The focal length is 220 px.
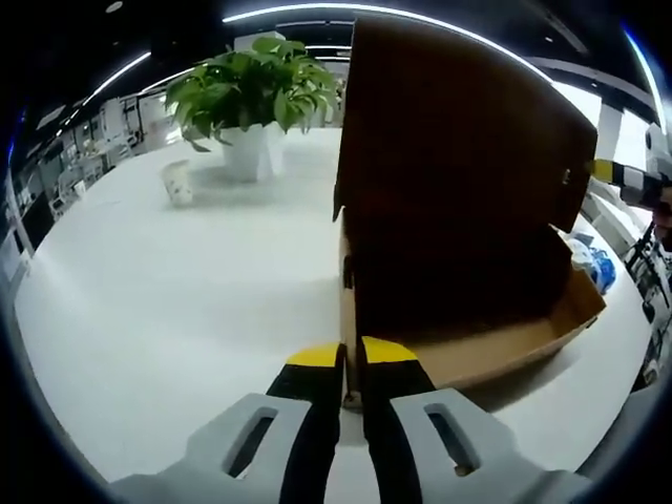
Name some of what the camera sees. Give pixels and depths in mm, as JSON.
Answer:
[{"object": "paper cup", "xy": [176, 181], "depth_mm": 335}, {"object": "potted plant", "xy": [252, 95], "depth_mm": 303}]

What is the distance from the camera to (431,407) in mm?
51

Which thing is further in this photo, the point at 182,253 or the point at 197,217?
the point at 197,217

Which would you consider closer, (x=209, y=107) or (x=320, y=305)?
(x=320, y=305)

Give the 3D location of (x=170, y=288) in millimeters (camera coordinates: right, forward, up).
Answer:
(-225, 217, -59)

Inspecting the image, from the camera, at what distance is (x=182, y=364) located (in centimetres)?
15.0

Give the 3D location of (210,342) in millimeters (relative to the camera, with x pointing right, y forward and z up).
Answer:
(-134, 176, -100)

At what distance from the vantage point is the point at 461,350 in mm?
166

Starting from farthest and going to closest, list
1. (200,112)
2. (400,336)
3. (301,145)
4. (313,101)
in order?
(301,145) → (313,101) → (200,112) → (400,336)

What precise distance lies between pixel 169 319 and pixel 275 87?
39.9 centimetres

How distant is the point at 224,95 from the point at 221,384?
404mm

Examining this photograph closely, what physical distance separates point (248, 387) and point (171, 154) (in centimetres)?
101.8

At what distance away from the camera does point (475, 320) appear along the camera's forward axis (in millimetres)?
189

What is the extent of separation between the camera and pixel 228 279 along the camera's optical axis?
0.788 ft

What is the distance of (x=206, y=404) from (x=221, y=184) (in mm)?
445

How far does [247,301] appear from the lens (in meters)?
0.220

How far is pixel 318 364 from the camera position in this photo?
83 millimetres

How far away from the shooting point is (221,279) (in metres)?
0.239
